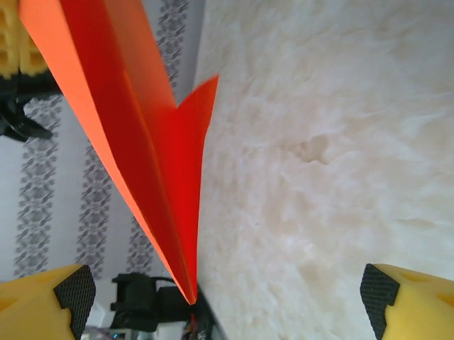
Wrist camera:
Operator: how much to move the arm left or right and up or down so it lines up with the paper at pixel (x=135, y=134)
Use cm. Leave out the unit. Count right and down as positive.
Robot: -3.3, -4.1
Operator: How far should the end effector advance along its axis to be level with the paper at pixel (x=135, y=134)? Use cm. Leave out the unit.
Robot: 2.7
